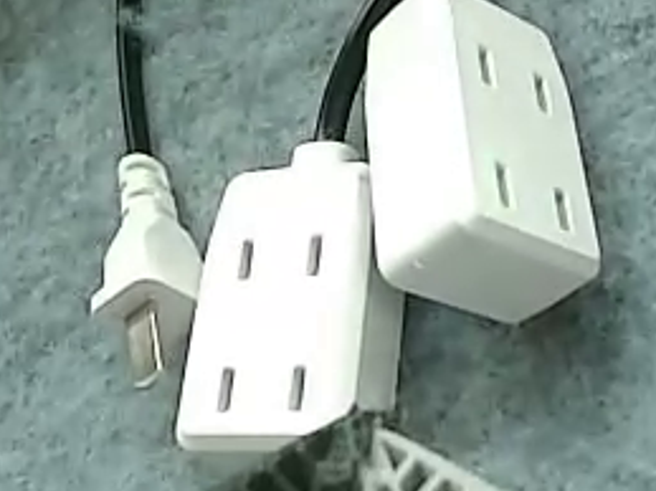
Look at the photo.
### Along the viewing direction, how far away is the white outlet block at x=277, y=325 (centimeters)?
17.5 centimetres.

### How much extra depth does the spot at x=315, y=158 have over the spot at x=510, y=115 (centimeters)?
2.6 centimetres.

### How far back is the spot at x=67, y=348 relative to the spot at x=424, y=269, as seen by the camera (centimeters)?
5.8 centimetres.

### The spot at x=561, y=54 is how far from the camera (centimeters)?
19.5 centimetres.

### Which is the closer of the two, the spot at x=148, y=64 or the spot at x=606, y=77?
The spot at x=606, y=77.

